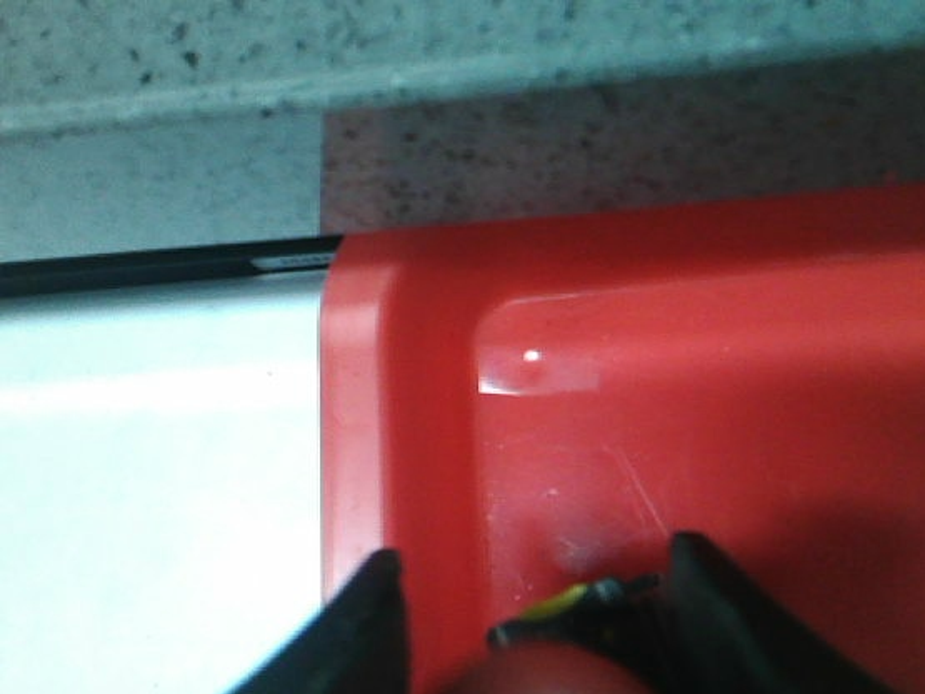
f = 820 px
The lateral offset of the red tray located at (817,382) from the gripper fingertips is 6 cm to the right.
Relative to the camera, the red tray sits at a depth of 17 cm.
In gripper coordinates, the vertical delta from the gripper's pointing axis to the red tray is 1 cm up.
